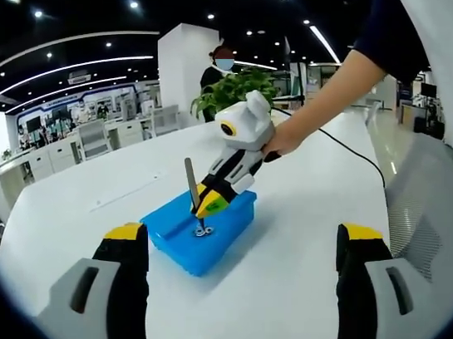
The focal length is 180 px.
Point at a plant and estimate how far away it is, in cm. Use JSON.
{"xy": [218, 96], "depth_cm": 73.9}
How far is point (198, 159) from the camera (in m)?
0.605
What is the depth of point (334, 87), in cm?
24.7
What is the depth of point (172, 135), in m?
1.052
